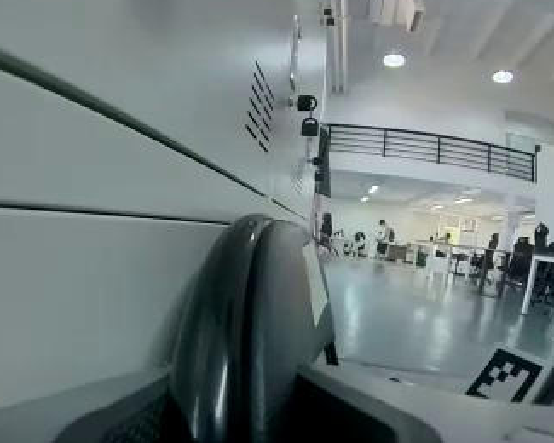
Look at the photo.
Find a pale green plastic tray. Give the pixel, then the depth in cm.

No pale green plastic tray in view

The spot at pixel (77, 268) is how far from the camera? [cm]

5.8

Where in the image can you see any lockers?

(65, 67)

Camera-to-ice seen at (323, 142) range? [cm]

Not in this picture

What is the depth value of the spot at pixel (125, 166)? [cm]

7.3

